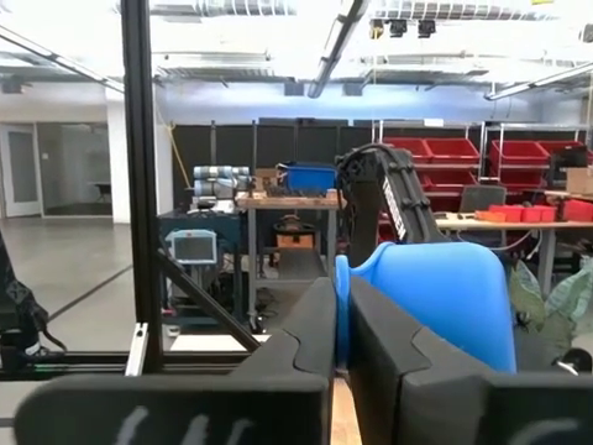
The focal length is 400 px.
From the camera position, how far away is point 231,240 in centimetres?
267.1

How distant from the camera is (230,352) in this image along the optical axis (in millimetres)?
763

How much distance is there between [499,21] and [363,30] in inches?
50.17

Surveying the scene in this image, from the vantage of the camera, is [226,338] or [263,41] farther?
[263,41]

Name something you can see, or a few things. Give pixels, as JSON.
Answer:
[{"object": "light blue cup", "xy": [440, 303]}]

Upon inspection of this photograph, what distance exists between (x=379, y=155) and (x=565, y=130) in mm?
5017

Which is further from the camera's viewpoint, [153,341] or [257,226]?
[257,226]

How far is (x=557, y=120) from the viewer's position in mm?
4905

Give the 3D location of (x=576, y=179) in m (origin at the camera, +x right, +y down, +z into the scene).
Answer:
(2.371, -0.361, 3.379)

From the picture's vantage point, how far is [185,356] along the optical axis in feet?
2.448

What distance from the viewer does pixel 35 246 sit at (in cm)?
506.0

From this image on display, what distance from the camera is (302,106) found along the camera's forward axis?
16.038 ft

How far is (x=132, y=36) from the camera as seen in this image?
1.931 ft

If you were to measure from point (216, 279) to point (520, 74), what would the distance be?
4.175 m

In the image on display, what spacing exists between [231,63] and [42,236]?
3383 mm

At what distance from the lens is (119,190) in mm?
5488

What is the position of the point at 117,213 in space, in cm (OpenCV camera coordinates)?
(-250.2, -12.9, 554.6)

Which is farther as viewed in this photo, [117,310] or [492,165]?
[492,165]
